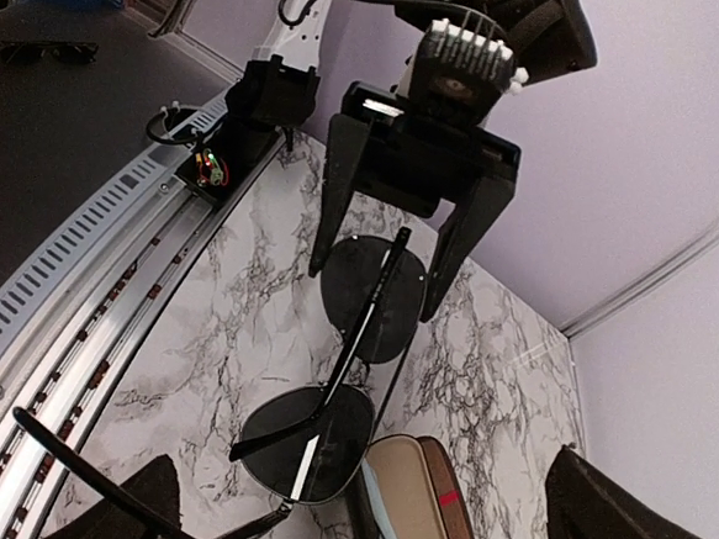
1. does the spot at pixel (130,401) exceed 18 centimetres in distance from the camera
Answer yes or no.
Yes
2. Do you think the spot at pixel (128,176) or the spot at pixel (575,99) is closer to the camera? Tell me briefly.
Going with the spot at pixel (128,176).
3. Estimate the true distance between the spot at pixel (114,419) and the spot at pixel (130,401). Tell me briefly.
Estimated: 2.1 centimetres.
4. I'm wondering how far the spot at pixel (575,99) is from the spot at pixel (128,176). Tell me briefly.
~65.0 centimetres
5. Depth-wise, the spot at pixel (538,4) or the spot at pixel (51,413): which comes first? Tell me briefly.
the spot at pixel (538,4)
6. Please compute the straight-line distance between the spot at pixel (518,514) and the spot at pixel (51,413). Tell me briefly.
Roughly 53.6 centimetres.
7. Which of these is closer to the viewer: the spot at pixel (114,419) or the spot at pixel (518,514)? Tell me briefly.
The nearer one is the spot at pixel (114,419).
